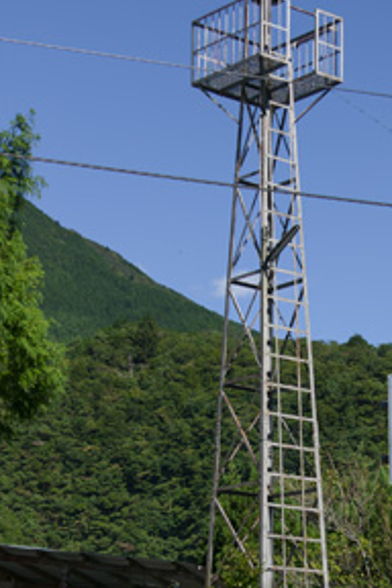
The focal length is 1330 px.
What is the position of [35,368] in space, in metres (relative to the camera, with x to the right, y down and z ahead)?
(-3.16, 1.48, 26.55)

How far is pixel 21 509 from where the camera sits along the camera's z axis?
6115 cm

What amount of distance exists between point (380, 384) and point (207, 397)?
976 centimetres

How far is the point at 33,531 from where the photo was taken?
58.1 meters

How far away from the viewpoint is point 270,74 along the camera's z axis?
19.4 m

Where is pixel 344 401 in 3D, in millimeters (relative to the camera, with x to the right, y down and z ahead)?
(6782, 4915, 60798)

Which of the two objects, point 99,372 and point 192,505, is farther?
point 99,372

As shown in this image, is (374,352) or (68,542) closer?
(68,542)

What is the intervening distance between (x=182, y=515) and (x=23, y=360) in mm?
33152

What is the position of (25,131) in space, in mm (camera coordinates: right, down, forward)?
(-3398, -3237, 27119)

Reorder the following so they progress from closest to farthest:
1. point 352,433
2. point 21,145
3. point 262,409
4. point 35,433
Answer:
point 262,409 < point 21,145 < point 352,433 < point 35,433

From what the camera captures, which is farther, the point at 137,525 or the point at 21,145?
the point at 137,525

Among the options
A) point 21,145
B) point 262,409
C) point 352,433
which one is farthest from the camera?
point 352,433

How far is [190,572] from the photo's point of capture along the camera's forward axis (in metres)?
16.7

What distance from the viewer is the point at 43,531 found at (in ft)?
194

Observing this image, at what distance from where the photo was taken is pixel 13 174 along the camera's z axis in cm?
2726

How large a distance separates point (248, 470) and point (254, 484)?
3117 centimetres

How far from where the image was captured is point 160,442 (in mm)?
65173

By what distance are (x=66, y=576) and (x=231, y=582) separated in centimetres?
201

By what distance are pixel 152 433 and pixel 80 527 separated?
7.77 meters

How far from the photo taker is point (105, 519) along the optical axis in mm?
60650

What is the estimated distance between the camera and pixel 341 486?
30058mm

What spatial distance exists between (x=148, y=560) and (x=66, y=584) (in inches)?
43.2
